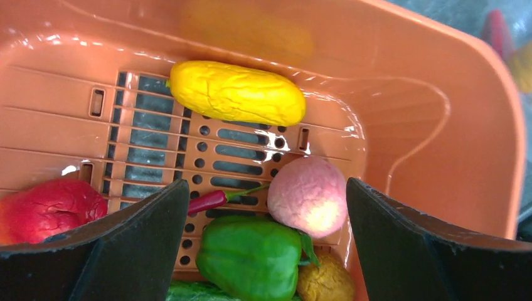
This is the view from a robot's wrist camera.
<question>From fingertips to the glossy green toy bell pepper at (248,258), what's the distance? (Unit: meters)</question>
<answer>0.093</answer>
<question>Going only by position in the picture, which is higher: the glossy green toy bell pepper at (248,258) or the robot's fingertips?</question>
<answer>the robot's fingertips</answer>
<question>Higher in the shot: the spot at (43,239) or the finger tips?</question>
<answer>the finger tips</answer>
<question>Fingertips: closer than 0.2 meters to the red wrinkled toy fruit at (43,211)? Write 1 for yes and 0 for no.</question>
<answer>1</answer>
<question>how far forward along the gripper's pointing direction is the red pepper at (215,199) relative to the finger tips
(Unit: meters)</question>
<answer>0.045</answer>
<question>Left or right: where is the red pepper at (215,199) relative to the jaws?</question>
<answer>left</answer>
